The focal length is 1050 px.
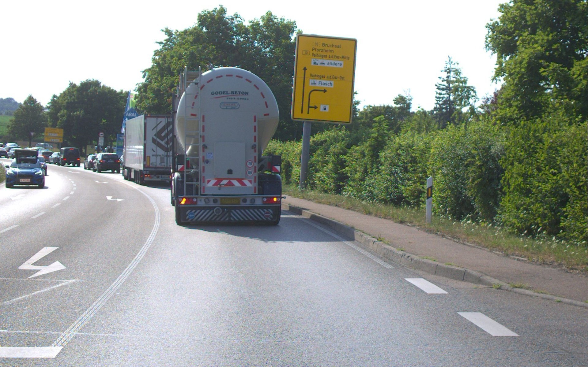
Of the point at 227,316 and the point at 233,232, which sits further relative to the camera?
the point at 233,232

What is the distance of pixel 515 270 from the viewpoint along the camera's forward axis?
558 inches

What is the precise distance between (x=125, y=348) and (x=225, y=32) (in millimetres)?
70377

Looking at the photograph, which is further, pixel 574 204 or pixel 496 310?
pixel 574 204

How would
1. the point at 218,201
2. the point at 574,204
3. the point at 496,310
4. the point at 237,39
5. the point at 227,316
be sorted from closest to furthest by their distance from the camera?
the point at 227,316 → the point at 496,310 → the point at 574,204 → the point at 218,201 → the point at 237,39

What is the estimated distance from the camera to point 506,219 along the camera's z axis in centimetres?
1965

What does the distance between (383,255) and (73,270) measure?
18.0 ft

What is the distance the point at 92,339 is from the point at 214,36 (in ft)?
230

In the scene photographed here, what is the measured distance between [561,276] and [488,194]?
8272 mm

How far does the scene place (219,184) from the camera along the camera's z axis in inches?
958

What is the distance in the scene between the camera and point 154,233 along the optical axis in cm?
2252

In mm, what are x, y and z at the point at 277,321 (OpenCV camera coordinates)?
(-142, 1381, 10254)

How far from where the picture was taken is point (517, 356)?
8656 millimetres

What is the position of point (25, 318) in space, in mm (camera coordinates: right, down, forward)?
(-2623, 1360, 10330)

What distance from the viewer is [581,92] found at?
2108cm

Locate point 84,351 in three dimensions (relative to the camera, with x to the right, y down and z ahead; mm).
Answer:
(-1674, 1381, 8470)

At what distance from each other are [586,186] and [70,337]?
9.94 meters

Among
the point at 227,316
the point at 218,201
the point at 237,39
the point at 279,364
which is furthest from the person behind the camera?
the point at 237,39

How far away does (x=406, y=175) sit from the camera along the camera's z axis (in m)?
30.3

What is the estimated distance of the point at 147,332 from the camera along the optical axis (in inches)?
376

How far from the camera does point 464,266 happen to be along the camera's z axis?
1442 centimetres

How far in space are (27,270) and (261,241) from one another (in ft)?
20.7
